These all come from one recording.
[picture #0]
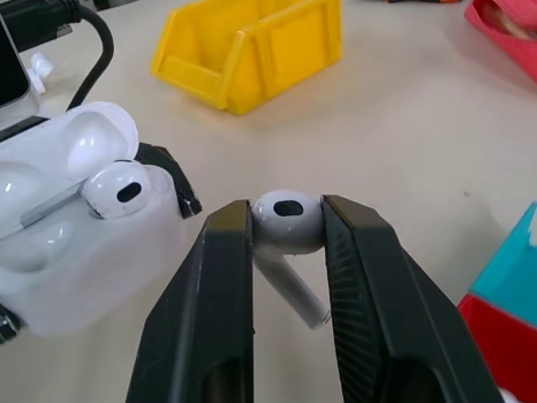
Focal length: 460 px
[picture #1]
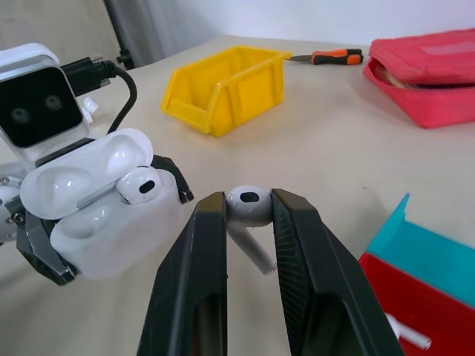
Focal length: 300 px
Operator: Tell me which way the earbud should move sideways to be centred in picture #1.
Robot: right
